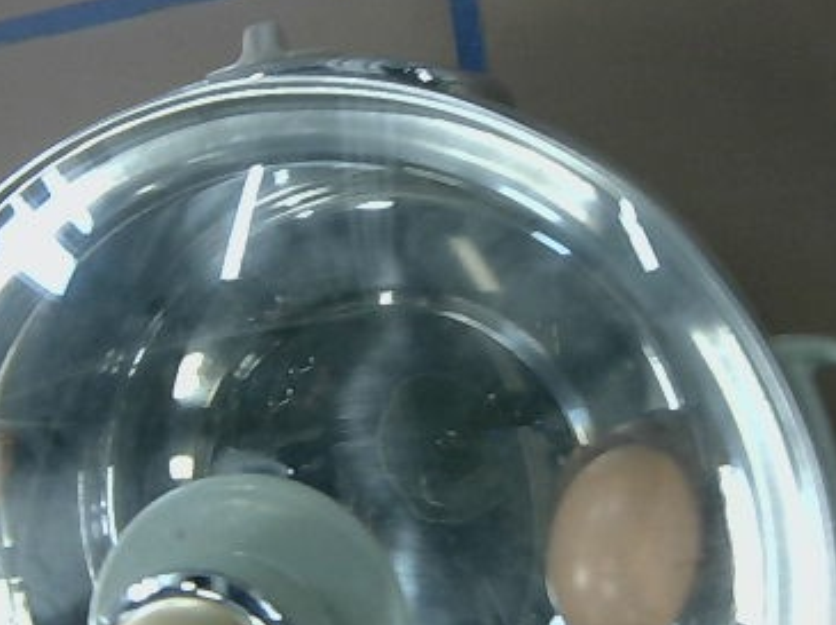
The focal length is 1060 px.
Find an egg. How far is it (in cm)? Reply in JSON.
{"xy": [624, 557], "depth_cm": 28.2}
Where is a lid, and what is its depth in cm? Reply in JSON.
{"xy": [466, 426], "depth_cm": 31.4}
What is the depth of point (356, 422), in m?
0.317
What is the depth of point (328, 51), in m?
0.372
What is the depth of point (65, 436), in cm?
28.3
